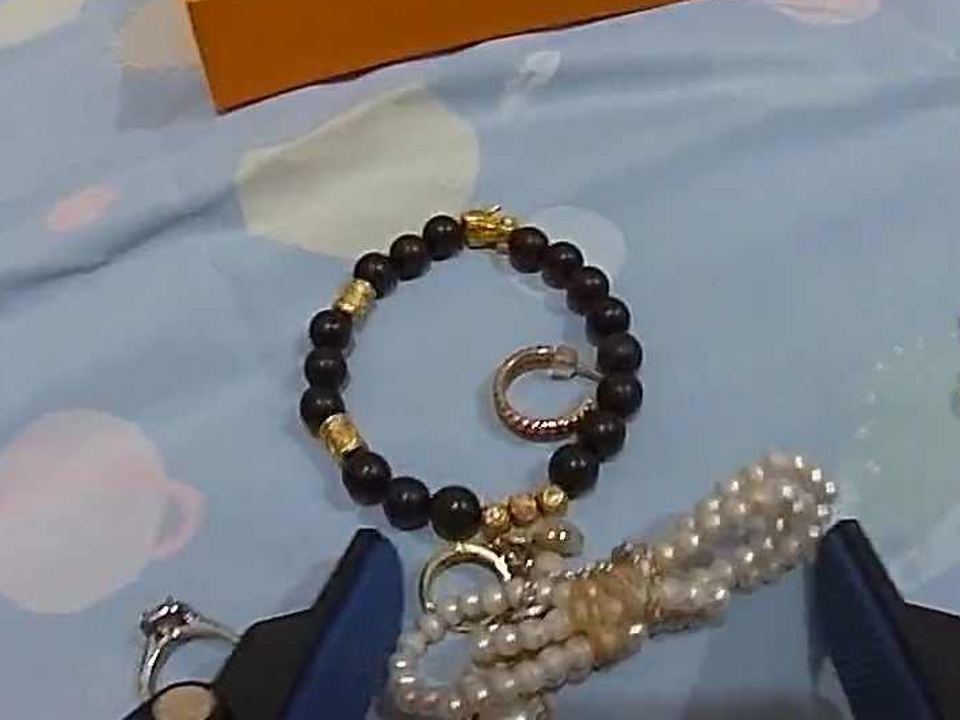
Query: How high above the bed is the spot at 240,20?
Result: 2.4 centimetres.
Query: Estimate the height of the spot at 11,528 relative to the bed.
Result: 0.0 centimetres.
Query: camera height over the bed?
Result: 11.9 centimetres.
